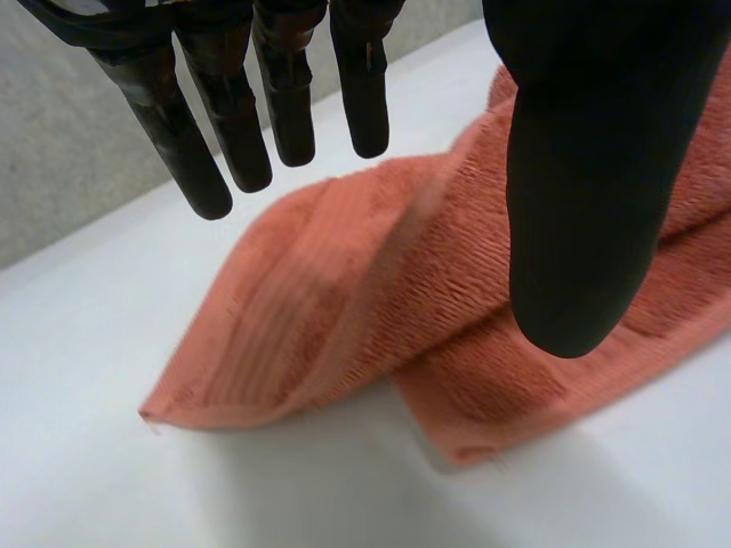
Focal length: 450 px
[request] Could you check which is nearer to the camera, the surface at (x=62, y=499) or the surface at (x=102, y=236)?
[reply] the surface at (x=62, y=499)
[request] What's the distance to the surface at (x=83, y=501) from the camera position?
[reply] 16.3cm
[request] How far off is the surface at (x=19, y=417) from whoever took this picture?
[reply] 22.9cm
